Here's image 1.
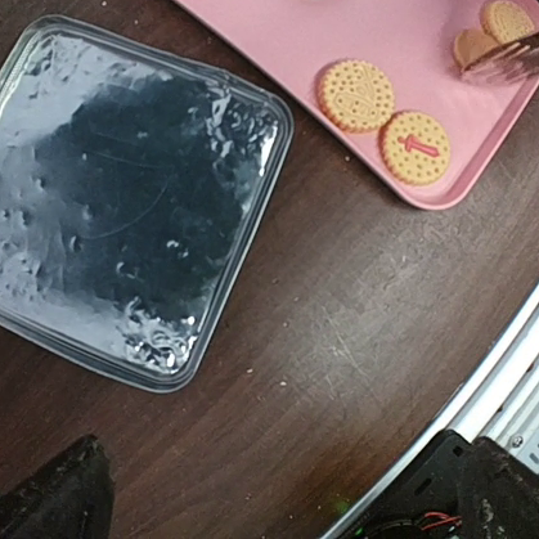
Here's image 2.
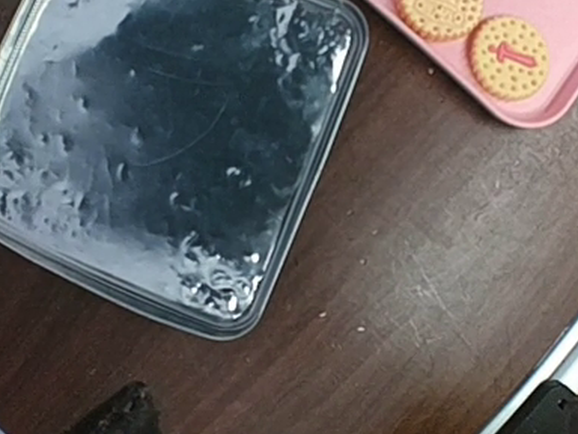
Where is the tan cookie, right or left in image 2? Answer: right
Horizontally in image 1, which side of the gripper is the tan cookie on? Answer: right
